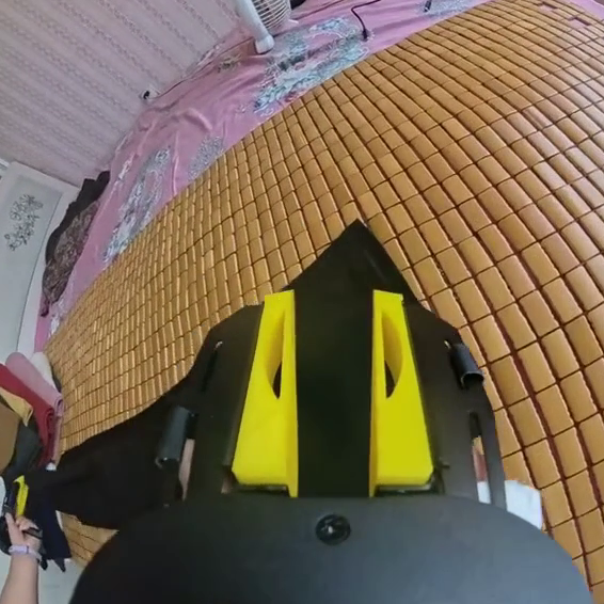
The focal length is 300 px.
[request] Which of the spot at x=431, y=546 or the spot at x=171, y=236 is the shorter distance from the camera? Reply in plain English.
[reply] Closer: the spot at x=431, y=546
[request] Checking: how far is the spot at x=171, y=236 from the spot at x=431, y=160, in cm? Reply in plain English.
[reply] I'd say 45.6 centimeters.
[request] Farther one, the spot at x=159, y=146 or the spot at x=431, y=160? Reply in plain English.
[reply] The spot at x=159, y=146 is farther.
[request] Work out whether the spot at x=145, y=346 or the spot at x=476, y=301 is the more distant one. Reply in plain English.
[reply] The farther one is the spot at x=145, y=346.
